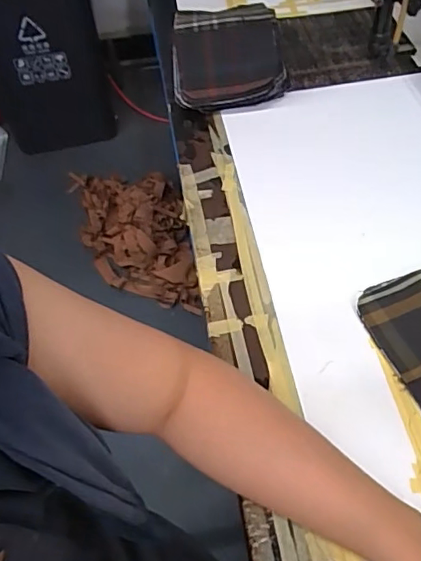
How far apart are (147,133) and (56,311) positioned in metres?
1.45

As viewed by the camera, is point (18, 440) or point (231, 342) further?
point (231, 342)

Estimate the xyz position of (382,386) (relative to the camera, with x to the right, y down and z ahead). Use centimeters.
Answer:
(15.9, 9.7, 49.8)

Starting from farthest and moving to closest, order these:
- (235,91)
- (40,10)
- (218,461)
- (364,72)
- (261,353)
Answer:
(40,10) → (364,72) → (235,91) → (261,353) → (218,461)

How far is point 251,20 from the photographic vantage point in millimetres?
700

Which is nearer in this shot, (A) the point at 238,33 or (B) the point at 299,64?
(A) the point at 238,33

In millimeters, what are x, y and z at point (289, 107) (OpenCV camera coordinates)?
(112, -244, 737)

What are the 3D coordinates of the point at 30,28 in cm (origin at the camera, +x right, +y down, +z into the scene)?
(-45.4, -63.8, 133.8)

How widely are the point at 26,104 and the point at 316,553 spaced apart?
1.55 m

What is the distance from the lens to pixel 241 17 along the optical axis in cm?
70.5

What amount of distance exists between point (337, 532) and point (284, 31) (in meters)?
0.71

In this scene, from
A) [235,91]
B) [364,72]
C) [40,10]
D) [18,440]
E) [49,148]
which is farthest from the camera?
[49,148]

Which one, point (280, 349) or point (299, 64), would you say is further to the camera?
point (299, 64)

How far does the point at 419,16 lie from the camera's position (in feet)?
2.46

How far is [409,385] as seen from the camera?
0.49 metres

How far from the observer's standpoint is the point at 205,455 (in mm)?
430

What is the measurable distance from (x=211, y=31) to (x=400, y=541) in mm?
602

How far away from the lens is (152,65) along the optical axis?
177.1 centimetres

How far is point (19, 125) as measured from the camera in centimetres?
166.6

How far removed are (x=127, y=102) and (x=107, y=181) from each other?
325 millimetres

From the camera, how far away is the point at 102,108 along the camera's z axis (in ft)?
5.37

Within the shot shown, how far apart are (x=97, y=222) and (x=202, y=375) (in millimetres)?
1133

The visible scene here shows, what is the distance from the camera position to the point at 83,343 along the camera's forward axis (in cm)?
35.9
